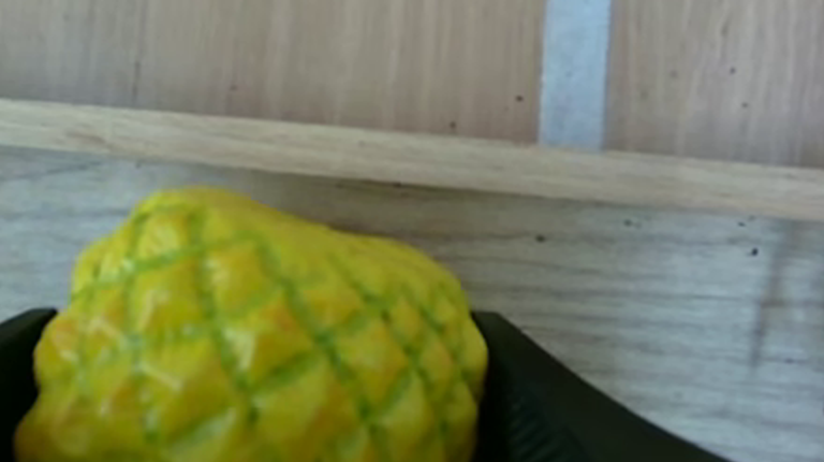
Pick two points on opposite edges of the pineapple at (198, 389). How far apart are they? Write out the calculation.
Real size ≈ 5.5 cm
Opposite edges: (40, 389), (480, 389)
Size in the image = 480 − 40 = 440 px
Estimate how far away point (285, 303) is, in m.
0.08
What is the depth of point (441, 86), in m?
0.14
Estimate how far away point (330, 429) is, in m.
0.08
